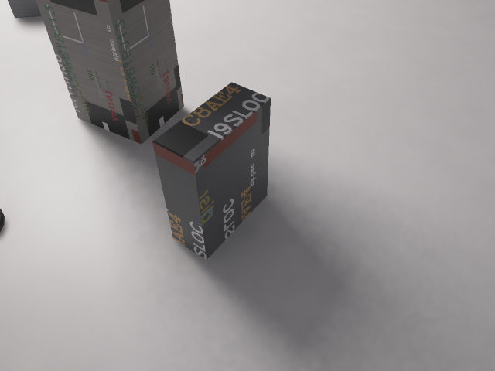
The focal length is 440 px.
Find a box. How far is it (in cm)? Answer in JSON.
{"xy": [215, 167], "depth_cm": 24.4}
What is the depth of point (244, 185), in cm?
28.6
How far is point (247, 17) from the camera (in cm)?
52.7
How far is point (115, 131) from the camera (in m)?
0.376
